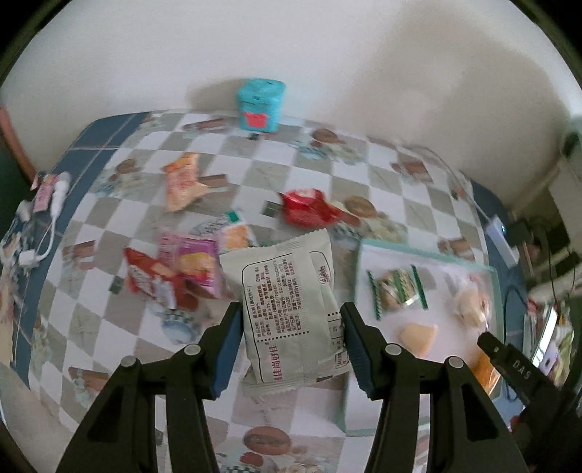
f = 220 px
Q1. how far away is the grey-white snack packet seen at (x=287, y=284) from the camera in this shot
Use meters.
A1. 0.11 m, roughly.

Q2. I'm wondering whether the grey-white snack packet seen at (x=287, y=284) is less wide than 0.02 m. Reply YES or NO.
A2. NO

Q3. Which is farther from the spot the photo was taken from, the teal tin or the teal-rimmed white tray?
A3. The teal tin, I'd say.

